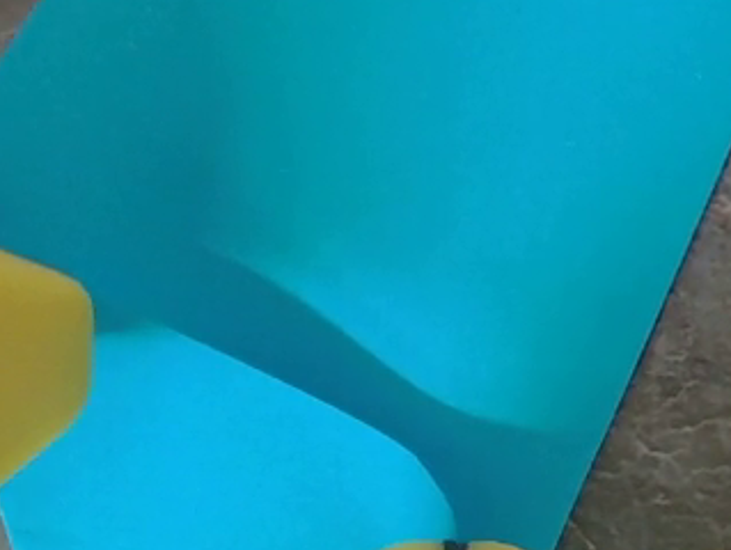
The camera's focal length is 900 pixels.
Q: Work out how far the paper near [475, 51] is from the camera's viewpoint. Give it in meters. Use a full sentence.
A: The distance between the lens and the paper near [475, 51] is 0.106 m.
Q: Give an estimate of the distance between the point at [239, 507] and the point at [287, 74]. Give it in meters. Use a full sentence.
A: The Euclidean distance from the point at [239, 507] to the point at [287, 74] measures 0.058 m.
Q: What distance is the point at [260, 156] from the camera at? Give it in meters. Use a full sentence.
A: The point at [260, 156] is at a depth of 0.120 m.
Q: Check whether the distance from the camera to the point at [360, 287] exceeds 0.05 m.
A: yes
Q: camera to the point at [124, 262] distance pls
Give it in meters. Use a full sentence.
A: Along the camera's viewing axis, the point at [124, 262] is 0.131 m out.
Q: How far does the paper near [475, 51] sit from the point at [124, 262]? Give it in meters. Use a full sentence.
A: The distance of the point at [124, 262] from the paper near [475, 51] is about 0.059 m.
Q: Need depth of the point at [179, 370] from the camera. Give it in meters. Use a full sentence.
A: Judging by eye, the point at [179, 370] is 0.127 m from the camera.
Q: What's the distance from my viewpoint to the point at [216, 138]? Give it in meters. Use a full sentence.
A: The depth of the point at [216, 138] is 0.124 m.
